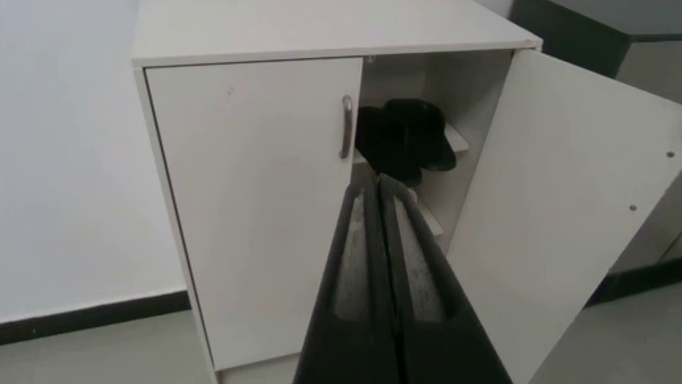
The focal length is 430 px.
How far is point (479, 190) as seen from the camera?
62.4 centimetres

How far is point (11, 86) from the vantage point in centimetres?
55.3

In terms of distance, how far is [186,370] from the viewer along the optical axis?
0.79 meters

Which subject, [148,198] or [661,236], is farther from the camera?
[661,236]

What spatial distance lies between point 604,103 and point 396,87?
1.109 feet

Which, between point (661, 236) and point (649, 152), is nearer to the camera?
point (649, 152)

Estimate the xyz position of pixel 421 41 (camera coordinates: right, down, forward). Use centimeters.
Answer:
(8.0, -15.0, 43.8)

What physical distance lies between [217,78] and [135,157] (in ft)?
1.12

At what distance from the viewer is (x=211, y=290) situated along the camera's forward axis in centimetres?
55.2

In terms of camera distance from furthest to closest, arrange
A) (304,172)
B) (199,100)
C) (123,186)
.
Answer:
(123,186)
(304,172)
(199,100)

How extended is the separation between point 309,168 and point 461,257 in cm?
33.9

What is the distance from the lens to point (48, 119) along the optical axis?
58.9 cm

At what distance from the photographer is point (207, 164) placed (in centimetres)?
43.3

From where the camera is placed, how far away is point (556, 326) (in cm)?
56.5

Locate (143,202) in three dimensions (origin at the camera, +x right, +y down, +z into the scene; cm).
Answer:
(-32.4, 1.7, 70.8)

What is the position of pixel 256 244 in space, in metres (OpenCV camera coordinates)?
(-0.103, 0.064, 0.527)

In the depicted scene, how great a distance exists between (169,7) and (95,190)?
34.4 centimetres

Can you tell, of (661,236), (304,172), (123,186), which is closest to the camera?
(304,172)

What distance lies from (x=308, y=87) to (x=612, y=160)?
0.32m

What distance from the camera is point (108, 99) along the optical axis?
0.59m

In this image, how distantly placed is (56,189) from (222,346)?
1.132 ft

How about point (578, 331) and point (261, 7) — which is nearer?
point (261, 7)

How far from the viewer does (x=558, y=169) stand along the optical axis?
1.649 feet
